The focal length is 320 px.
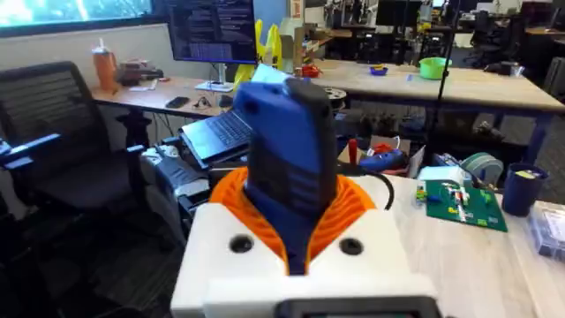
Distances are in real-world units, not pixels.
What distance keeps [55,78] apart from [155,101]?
51.7 centimetres

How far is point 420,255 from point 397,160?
522mm

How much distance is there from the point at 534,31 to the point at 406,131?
421.3cm

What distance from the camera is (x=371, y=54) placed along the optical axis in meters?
2.756

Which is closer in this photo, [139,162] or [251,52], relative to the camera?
[139,162]

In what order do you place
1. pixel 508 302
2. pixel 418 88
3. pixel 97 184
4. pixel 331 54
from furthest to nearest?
pixel 331 54 → pixel 418 88 → pixel 97 184 → pixel 508 302

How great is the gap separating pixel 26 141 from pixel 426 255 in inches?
71.29

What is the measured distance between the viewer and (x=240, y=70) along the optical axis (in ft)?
6.276

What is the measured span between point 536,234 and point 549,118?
5.338ft

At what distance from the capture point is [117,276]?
5.333ft

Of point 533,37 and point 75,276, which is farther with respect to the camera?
point 533,37

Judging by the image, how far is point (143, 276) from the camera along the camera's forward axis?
1.636 metres

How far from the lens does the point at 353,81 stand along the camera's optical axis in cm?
222.4

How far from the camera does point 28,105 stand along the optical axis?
5.201 ft

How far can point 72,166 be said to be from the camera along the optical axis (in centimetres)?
172.5

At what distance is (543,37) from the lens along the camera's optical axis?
4.842 metres

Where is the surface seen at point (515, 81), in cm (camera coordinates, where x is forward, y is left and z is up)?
(231.3, -164.2, 52.3)

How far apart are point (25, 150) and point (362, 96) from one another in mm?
1714

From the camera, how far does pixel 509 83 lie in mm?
2261

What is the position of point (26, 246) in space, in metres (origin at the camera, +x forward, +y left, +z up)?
(1.030, 0.828, -0.296)

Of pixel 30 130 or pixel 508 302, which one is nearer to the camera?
pixel 508 302

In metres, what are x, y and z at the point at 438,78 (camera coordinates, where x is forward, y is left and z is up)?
(2.303, -1.085, 0.545)

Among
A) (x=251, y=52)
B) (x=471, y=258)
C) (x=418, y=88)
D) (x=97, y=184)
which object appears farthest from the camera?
(x=418, y=88)
